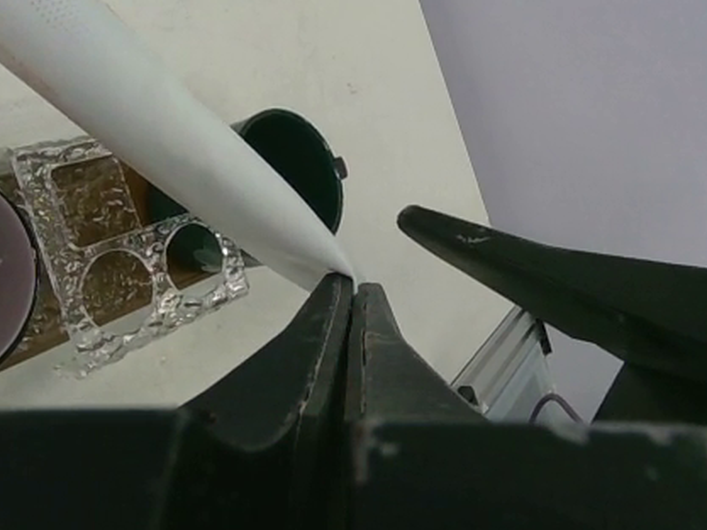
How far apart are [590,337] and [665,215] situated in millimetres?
642

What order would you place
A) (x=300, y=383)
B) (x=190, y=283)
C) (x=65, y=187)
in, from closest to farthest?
(x=300, y=383) < (x=65, y=187) < (x=190, y=283)

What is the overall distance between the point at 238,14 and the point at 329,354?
0.479 m

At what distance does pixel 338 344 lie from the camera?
10.3 cm

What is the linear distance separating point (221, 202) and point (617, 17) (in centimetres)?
65.8

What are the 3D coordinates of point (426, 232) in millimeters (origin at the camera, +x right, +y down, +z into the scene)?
(18, -8, 163)

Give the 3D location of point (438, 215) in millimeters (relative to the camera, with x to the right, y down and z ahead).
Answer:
(21, -12, 163)

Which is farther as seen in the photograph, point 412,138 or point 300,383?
point 412,138

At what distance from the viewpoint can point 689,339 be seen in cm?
12.8

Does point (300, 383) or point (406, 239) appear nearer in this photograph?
point (300, 383)

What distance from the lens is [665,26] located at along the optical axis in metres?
0.649

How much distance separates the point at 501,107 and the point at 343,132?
0.864ft

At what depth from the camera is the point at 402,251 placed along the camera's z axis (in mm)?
658

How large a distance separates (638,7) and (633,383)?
1.994ft

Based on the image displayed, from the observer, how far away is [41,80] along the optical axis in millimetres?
128

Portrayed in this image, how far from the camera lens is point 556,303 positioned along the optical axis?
0.503 ft

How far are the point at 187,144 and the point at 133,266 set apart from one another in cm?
18.4

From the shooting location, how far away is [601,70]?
70.1cm

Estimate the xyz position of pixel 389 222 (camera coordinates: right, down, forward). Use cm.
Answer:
(3.5, -4.2, 64.7)

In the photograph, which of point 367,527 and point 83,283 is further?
point 83,283

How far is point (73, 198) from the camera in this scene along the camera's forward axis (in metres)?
0.286

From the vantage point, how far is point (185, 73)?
0.474 meters

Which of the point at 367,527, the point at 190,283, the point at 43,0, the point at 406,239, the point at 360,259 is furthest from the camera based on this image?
the point at 406,239
